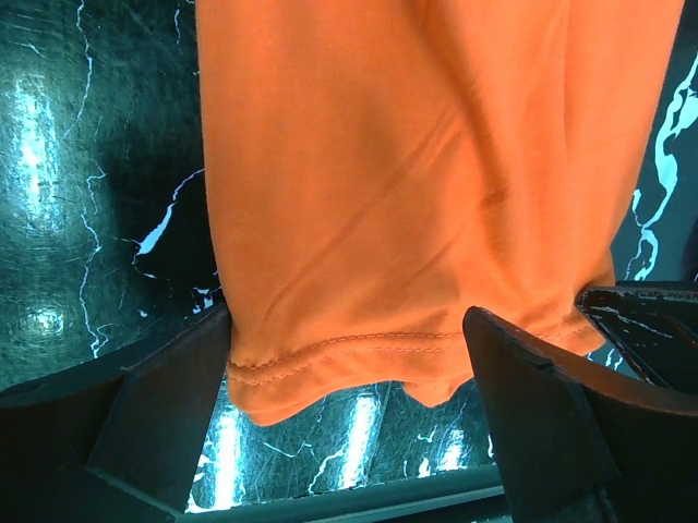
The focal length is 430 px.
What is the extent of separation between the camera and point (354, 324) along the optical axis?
15.9 cm

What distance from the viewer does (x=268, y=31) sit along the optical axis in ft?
0.38

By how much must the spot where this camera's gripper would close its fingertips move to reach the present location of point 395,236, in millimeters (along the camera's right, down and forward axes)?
(18, -29, 3)

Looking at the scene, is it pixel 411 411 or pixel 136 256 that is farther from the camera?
pixel 411 411

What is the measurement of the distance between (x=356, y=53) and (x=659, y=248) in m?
0.19

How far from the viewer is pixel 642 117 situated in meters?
0.17

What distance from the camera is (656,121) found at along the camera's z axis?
18.8cm

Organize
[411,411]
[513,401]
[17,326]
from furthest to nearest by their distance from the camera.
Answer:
[411,411] → [17,326] → [513,401]

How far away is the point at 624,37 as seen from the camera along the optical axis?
15.3 cm

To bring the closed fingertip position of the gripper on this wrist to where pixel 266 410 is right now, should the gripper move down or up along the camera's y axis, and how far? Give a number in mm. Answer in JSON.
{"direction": "down", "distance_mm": 33}

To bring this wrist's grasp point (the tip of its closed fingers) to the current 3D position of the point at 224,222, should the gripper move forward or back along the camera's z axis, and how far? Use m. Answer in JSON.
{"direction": "back", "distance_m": 0.018}

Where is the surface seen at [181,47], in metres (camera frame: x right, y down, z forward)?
(-0.048, -0.062, 0.119)

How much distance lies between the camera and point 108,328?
0.14 meters

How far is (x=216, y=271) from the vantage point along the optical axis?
0.477ft

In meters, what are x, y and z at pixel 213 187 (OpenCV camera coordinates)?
(-0.041, -0.023, 0.128)

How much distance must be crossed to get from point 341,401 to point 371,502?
7.2 centimetres

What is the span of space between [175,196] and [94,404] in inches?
2.99

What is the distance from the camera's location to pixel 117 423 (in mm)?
79

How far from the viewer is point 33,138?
11.5 centimetres

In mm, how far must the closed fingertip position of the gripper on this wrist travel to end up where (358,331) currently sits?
14

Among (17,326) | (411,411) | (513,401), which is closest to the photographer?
(513,401)

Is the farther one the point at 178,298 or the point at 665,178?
the point at 665,178

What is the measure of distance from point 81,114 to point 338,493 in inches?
7.46

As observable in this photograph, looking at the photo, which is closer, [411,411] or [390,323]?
[390,323]

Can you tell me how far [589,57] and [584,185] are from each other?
48 mm

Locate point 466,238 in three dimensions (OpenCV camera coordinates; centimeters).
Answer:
(4.3, -1.0, 15.9)

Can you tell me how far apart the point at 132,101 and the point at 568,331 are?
19.8 centimetres
